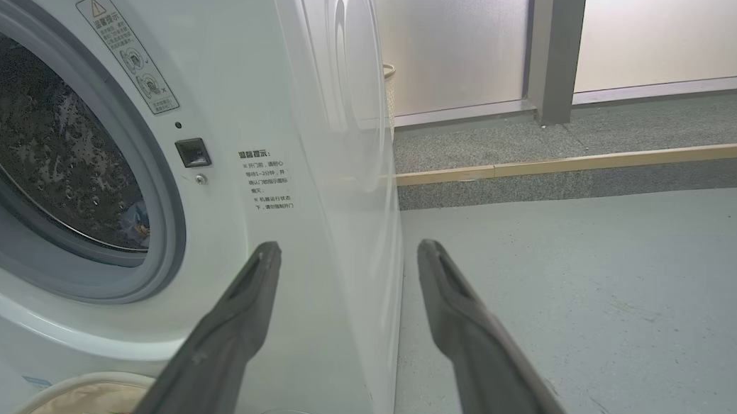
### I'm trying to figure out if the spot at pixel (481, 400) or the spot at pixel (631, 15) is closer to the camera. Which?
The spot at pixel (481, 400).

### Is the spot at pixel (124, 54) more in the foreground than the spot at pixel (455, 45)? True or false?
True.

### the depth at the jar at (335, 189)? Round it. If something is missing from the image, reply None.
None

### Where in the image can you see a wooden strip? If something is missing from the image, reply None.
(606, 160)

